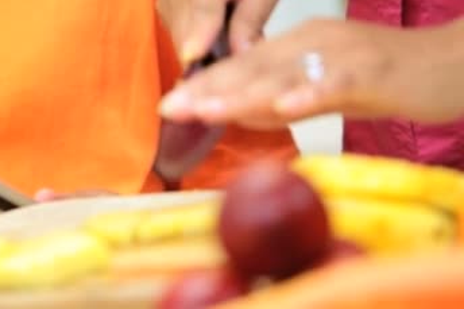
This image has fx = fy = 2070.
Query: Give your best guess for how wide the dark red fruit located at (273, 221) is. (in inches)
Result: 2.4 in.
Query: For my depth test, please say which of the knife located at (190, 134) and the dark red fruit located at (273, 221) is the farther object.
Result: The knife.
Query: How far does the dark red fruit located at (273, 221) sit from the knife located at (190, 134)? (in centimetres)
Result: 48.7 cm.
